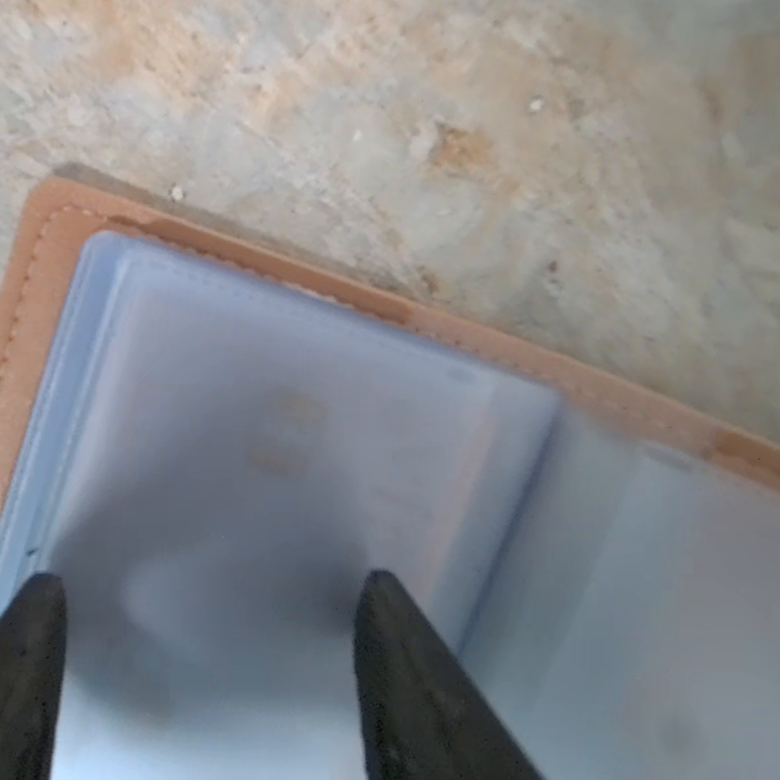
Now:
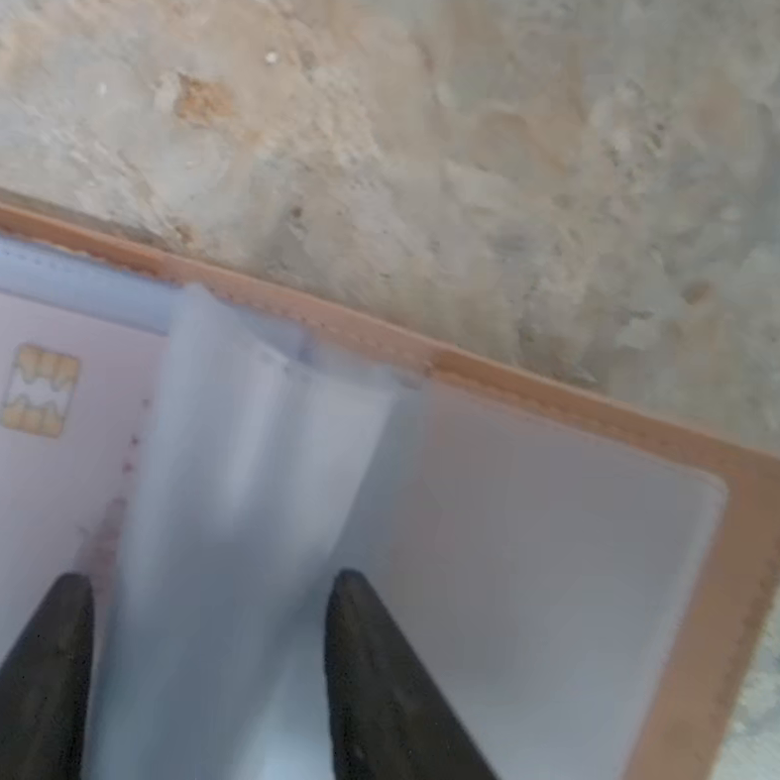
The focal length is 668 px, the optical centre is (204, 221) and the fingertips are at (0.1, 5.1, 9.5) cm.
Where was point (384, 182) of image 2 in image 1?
[653, 239]
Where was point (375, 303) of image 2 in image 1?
[633, 368]
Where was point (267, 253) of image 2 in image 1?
[517, 307]
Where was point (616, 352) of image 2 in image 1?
out of view
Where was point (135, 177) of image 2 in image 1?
[384, 225]
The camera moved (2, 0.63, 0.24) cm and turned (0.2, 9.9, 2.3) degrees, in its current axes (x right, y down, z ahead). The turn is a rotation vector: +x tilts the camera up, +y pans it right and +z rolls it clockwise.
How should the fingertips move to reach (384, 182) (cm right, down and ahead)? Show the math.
In image 1: (653, 239)
Lens distortion: small
Corrected for the turn = (653, 239) rotated by (-0.2, -9.9, -2.3) degrees = (502, 225)
Shift in x = 502 - 384 = 118 px
Pixels from centre = 502 - 204 = 298 px
Depth = (focal length * move right - pixels from centre * move ahead) / shift = (668 * 2 - 298 * 0.24) / 118 = (1336 - 71.52) / 118 = 1264.48 / 118 = 10.7 cm
Right of the camera = (x - centre x) * depth / focal length = (384 - 204) * 10.7 / 668 = 2.9 cm
Down from the camera = (y - centre y) * depth / focal length = (182 - 221) * 10.7 / 668 = -0.6 cm
From the fingertips = (right, down, depth) - fingertips = (2.9, -0.6, 10.7) - (0.1, 5.1, 9.5) = (2.8, -5.7, 1.2) cm
Between the fingers? no
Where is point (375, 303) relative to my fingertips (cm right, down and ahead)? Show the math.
In image 1: (633, 368)
Lens distortion: small
Corrected for the turn = (633, 368) rotated by (-0.2, -9.9, -2.3) degrees = (490, 344)
Shift in x = 490 - 375 = 115 px
Pixels from centre = 490 - 204 = 286 px
Depth = (focal length * move right - pixels from centre * move ahead) / shift = (668 * 2 - 286 * 0.24) / 115 = (1336 - 68.64) / 115 = 1267.36 / 115 = 11.0 cm
Right of the camera = (x - centre x) * depth / focal length = (375 - 204) * 11.0 / 668 = 2.8 cm
Down from the camera = (y - centre y) * depth / focal length = (303 - 221) * 11.0 / 668 = 1.4 cm
From the fingertips = (right, down, depth) - fingertips = (2.8, 1.4, 11.0) - (0.1, 5.1, 9.5) = (2.7, -3.7, 1.5) cm
Between the fingers? no
